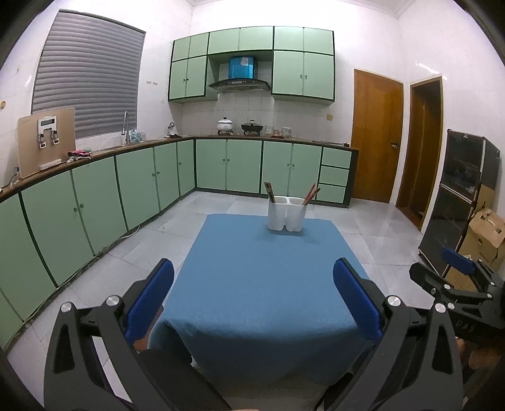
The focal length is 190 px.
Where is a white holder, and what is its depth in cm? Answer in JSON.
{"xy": [276, 221], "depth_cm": 77.0}
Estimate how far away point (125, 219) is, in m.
1.460
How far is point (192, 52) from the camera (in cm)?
206.0
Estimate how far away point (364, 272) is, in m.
0.534
